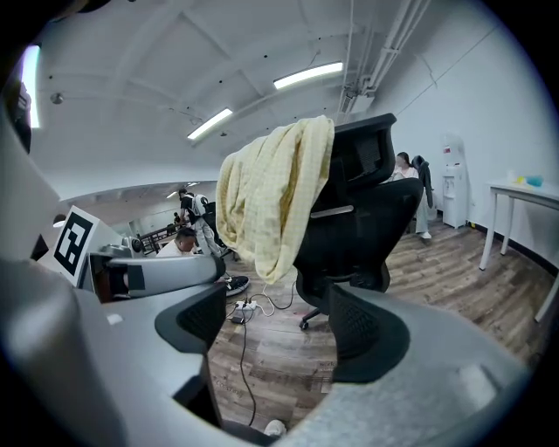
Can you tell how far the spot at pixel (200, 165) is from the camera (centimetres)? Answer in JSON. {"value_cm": 392.9}
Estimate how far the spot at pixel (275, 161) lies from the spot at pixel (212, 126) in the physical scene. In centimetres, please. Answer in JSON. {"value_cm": 438.5}
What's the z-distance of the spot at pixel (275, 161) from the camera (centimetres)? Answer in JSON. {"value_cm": 13.5}
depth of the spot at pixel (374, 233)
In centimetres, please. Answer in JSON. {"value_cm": 34.2}
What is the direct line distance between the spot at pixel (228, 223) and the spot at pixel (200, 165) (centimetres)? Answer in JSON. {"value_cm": 491.0}
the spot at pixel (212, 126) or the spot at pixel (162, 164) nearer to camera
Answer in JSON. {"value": "spot at pixel (162, 164)"}
